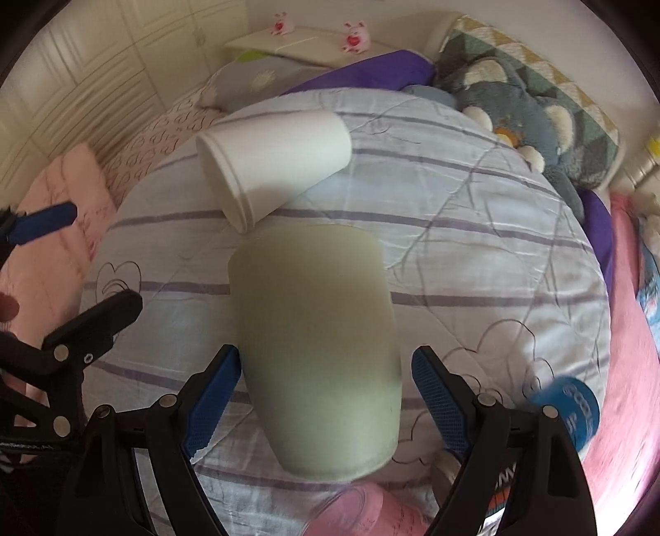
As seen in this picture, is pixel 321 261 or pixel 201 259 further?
pixel 201 259

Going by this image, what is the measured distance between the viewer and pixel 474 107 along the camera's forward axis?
48.1cm

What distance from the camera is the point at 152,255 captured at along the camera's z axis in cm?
16.9

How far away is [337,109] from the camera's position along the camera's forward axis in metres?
0.221

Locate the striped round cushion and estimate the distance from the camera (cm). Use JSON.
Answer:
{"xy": [474, 248], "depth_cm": 17.1}

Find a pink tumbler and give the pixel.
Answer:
(363, 511)

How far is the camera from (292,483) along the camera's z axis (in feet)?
0.403

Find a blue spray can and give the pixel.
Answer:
[571,408]

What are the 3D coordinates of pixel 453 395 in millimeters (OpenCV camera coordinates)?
(44, 39, 74)

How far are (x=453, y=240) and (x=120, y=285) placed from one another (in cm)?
26.9

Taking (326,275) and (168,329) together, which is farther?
(168,329)

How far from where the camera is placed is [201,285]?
16.2 centimetres

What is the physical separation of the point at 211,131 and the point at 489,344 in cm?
22.7

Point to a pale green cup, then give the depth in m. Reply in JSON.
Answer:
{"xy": [318, 351], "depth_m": 0.088}

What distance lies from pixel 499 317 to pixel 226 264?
0.658ft

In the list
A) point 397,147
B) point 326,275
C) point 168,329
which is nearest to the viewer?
point 326,275

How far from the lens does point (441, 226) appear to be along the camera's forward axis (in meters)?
0.177

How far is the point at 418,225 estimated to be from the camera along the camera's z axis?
0.581ft

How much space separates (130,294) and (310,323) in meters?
0.080

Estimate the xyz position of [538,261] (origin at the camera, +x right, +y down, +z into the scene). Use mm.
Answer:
(190, -19, 168)

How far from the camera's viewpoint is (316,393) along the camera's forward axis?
0.283 ft
